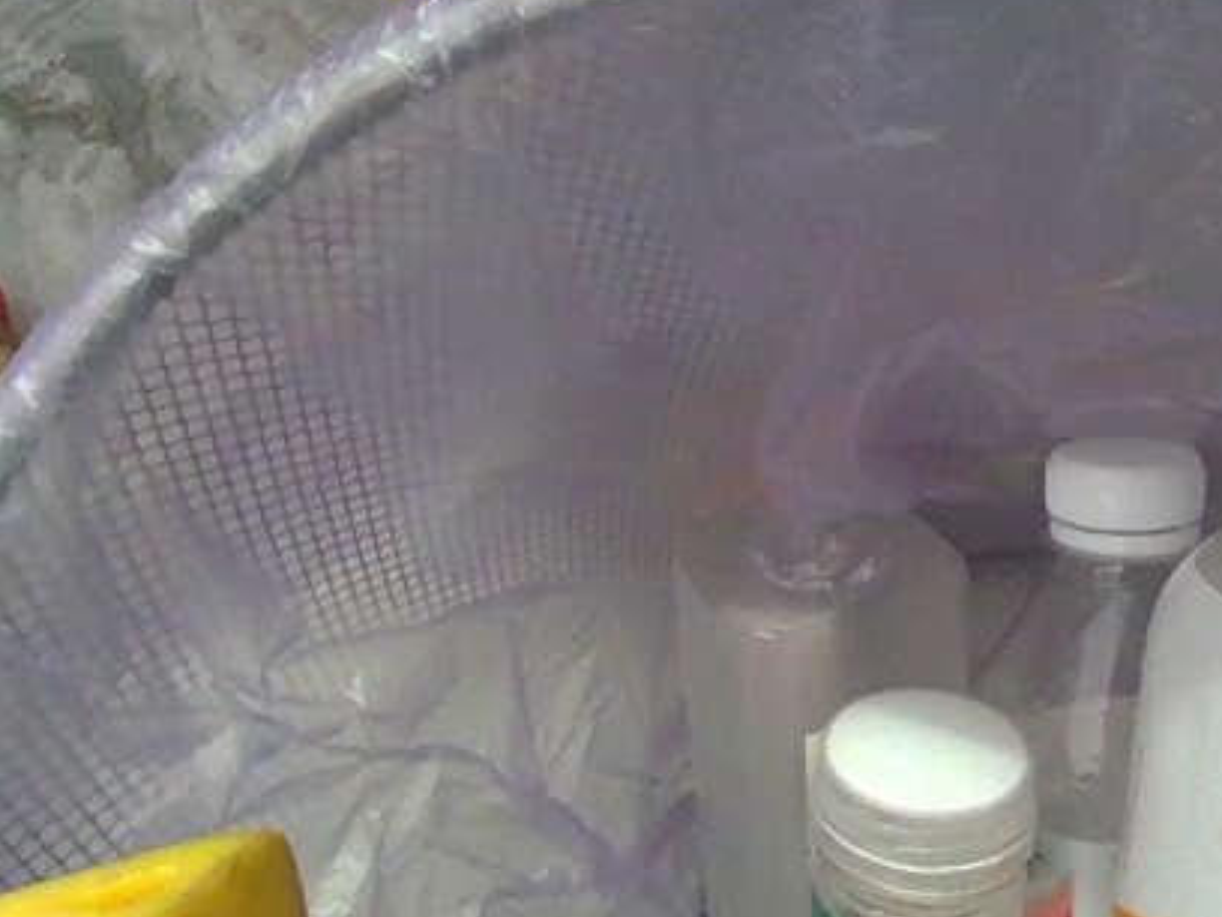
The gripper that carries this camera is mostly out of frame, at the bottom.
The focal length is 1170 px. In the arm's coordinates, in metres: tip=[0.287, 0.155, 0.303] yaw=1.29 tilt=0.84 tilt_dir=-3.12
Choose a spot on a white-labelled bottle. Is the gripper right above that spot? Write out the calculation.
White-labelled bottle: pixel (1118, 495)
Going straight down, the gripper lands at: (1005, 868)
Gap right in the image ≈ 0.027 m
Gap up in the image ≈ 0.070 m
Image right, in the arm's axes = (cos(yaw), sin(yaw)) = (cos(1.29), sin(1.29)) = (0.277, 0.961)
Image up, in the arm's axes = (-sin(yaw), cos(yaw)) = (-0.961, 0.277)
Move = gap right * image right + gap up * image up = 0.027 * (0.277, 0.961) + 0.070 * (-0.961, 0.277) = (-0.060, 0.045) m
Target = tip + move = (0.287, 0.155) + (-0.060, 0.045) = (0.227, 0.200) m
Length of the move = sqrt((-0.060)^2 + 0.045^2) = 0.075 m
Lined up (within 0.02 m)? 0.075 >= 0.02, so no
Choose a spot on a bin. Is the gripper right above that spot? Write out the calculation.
Bin: pixel (900, 160)
Going straight down, the gripper lands at: (1005, 868)
Gap right in the image ≈ 0.008 m, ignoring height (the point only appears left of the landing spot because of the viewpoint)
Gap up in the image ≈ 0.083 m
Image right, in the arm's axes = (cos(yaw), sin(yaw)) = (cos(1.29), sin(1.29)) = (0.277, 0.961)
Image up, in the arm's axes = (-sin(yaw), cos(yaw)) = (-0.961, 0.277)
Move = gap right * image right + gap up * image up = 0.008 * (0.277, 0.961) + 0.083 * (-0.961, 0.277) = (-0.078, 0.031) m
Target = tip + move = (0.287, 0.155) + (-0.078, 0.031) = (0.209, 0.186) m
Length of the move = sqrt((-0.078)^2 + 0.031^2) = 0.084 m
Lined up (within 0.02 m)? 0.084 >= 0.02, so no
